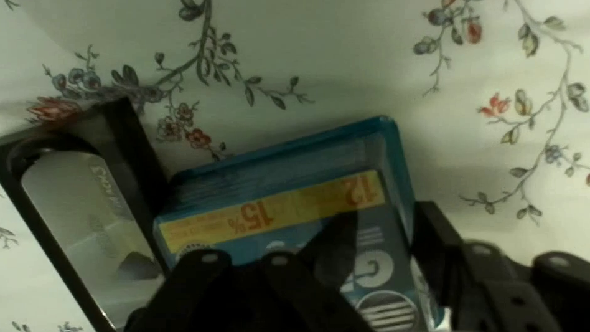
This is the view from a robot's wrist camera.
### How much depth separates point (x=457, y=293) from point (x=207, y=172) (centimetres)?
5

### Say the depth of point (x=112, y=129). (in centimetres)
17

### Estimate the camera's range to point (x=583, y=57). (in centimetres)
15

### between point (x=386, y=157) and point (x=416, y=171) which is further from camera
point (x=416, y=171)

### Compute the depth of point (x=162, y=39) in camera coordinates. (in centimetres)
17

